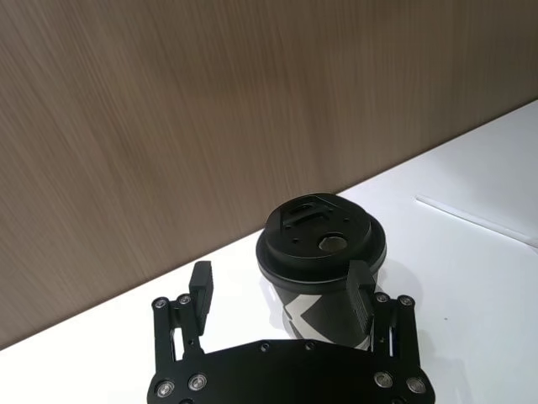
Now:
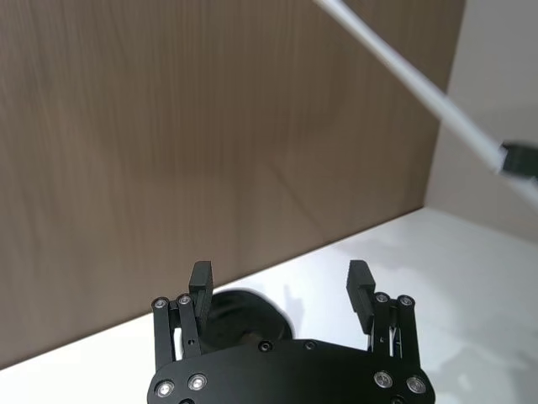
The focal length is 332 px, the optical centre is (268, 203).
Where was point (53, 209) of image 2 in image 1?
[122, 142]
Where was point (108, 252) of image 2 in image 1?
[184, 180]
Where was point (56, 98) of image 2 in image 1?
[94, 21]
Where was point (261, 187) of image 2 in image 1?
[336, 89]
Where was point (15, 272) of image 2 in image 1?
[106, 207]
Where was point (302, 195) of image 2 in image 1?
[388, 93]
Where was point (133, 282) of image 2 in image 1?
[215, 209]
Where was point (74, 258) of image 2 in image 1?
[154, 190]
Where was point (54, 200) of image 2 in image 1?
[121, 133]
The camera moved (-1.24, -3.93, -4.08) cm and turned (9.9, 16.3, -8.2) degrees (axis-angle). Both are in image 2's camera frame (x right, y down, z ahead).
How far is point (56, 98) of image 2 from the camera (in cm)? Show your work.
Same point in image 1: (94, 21)
Lens distortion: small
With the camera's turn undone = (94, 21) rotated by (-9.9, -16.3, 8.2) degrees = (3, 31)
Shift in y = 31 − 98 = -67 px
Pixels from centre = 31 − 203 = -172 px
Depth = (focal length × move down − pixels from centre × move ahead) ÷ shift = (332 × (-3.93) − (-172) × (-4.08)) ÷ (-67) = (-1304.76 − 701.76) ÷ (-67) = -2006.52 ÷ (-67) = 29.9 cm
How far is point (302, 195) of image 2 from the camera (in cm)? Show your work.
Same point in image 1: (388, 93)
Lens distortion: small
With the camera's turn undone = (388, 93) rotated by (-9.9, -16.3, 8.2) degrees = (295, 168)
Shift in y = 168 − 195 = -27 px
Pixels from centre = 168 − 203 = -35 px
Depth = (focal length × move down − pixels from centre × move ahead) ÷ shift = (332 × (-3.93) − (-35) × (-4.08)) ÷ (-27) = (-1304.76 − 142.8) ÷ (-27) = -1447.56 ÷ (-27) = 53.6 cm
